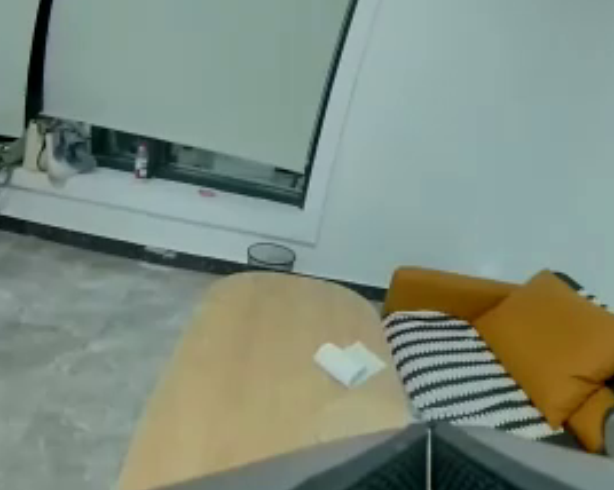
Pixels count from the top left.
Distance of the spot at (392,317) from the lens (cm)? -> 114.1
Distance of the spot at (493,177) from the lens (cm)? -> 157.1
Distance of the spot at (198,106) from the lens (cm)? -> 180.2
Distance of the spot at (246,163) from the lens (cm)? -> 210.5
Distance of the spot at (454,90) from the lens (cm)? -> 147.9
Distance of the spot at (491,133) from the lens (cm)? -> 150.6
